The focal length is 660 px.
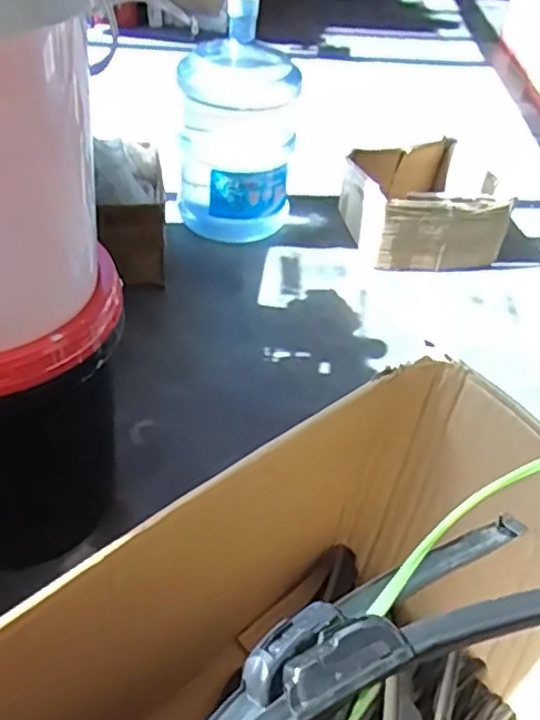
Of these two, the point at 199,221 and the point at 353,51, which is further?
the point at 353,51

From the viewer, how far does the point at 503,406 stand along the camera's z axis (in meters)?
0.64

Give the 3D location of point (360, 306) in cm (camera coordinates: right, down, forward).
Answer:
(18.1, -10.7, 132.3)

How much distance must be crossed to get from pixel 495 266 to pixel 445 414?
83.5 cm

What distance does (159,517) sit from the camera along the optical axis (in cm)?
48.4

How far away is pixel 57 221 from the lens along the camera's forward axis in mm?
1046

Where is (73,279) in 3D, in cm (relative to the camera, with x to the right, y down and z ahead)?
(-35.8, -14.8, 119.8)

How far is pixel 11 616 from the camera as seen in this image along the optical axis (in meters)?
0.41

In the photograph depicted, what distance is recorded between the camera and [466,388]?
0.68m

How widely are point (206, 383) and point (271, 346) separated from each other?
159mm

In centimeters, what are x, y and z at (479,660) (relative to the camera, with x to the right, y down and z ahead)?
(22.9, 32.8, 73.5)

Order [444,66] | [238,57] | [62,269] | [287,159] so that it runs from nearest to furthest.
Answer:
[62,269]
[238,57]
[287,159]
[444,66]

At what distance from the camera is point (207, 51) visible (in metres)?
1.26

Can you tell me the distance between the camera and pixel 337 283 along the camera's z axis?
1.37 metres

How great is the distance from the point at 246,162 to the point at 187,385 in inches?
25.26

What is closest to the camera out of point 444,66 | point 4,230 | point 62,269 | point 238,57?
point 4,230

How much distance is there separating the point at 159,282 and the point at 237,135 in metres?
0.39

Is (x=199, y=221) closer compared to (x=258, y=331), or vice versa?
(x=258, y=331)

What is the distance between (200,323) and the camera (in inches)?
48.28

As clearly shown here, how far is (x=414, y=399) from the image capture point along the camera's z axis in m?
0.69

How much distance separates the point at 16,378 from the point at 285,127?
39.56 inches

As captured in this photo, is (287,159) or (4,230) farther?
(287,159)

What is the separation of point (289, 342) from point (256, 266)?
0.26 metres
